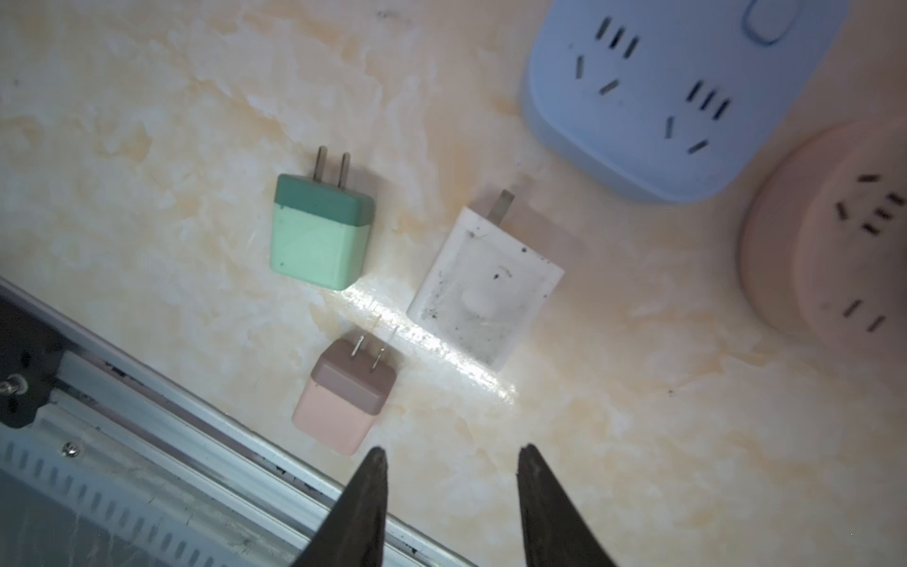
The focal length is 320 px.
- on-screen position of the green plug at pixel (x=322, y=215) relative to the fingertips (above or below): above
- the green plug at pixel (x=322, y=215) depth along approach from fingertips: 8 cm
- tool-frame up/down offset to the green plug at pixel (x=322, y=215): up: 5 cm
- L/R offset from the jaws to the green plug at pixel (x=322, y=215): left: 6 cm
